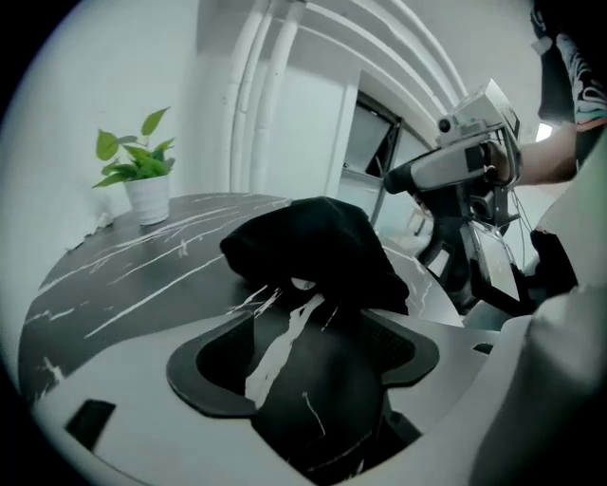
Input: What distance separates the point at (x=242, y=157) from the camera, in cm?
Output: Somewhere near 61.4 centimeters.
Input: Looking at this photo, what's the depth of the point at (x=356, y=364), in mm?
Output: Roughly 104 millimeters from the viewpoint.
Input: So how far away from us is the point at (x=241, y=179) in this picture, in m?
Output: The depth is 0.669 meters.
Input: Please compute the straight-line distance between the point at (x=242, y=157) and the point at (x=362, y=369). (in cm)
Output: I get 82.8 centimeters.
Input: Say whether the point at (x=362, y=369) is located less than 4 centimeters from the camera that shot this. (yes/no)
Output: No
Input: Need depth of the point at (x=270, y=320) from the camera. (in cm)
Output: Roughly 12.4 centimeters.
